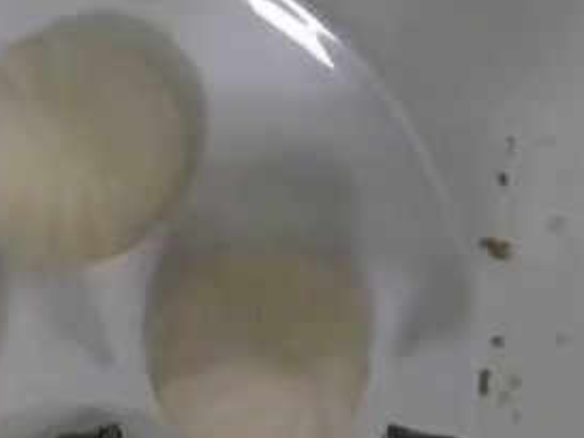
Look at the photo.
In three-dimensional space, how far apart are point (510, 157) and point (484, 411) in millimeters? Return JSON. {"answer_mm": 99}
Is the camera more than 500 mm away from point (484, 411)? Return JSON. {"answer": false}
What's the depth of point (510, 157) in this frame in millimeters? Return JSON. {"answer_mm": 284}
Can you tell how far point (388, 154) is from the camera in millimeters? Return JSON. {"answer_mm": 265}
